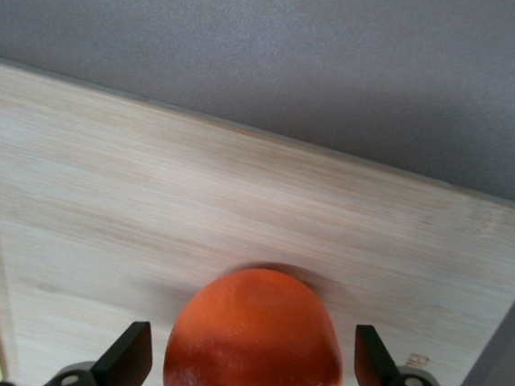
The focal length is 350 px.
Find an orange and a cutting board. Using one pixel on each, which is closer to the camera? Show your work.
Orange: at (253, 357), depth ~ 12.5 cm
Cutting board: at (124, 200), depth ~ 16.2 cm
Depths: 12.5 < 16.2
Closer to the camera: orange
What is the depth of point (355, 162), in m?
0.148
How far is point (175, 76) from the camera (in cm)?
15.2
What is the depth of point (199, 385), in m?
0.126
